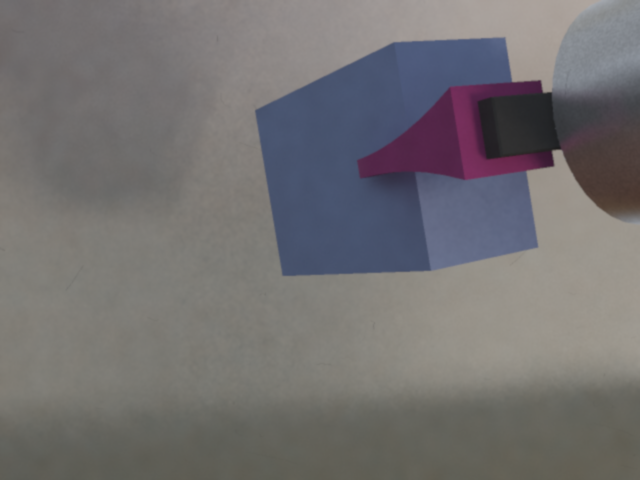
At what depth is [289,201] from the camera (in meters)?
0.35

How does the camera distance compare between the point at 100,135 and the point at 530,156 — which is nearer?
the point at 530,156

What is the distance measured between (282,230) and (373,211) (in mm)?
77

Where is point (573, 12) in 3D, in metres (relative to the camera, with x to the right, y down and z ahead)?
(0.148, -0.133, 0.463)

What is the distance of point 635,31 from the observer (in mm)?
185

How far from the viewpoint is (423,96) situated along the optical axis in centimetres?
26.8

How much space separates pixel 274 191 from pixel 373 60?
0.10 m

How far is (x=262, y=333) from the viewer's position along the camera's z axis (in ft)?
1.97

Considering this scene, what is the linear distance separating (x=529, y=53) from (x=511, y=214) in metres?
0.23

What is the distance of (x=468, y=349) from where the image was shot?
643mm

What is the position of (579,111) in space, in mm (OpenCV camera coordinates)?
(64, -32, 197)

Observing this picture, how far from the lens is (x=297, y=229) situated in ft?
1.13

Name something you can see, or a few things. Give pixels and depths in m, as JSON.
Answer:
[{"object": "block", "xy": [393, 205], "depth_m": 0.279}]

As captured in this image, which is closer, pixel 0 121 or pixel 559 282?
pixel 0 121

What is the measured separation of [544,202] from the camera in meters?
0.55

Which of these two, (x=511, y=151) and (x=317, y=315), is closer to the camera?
(x=511, y=151)

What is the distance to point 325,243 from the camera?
32.6 centimetres
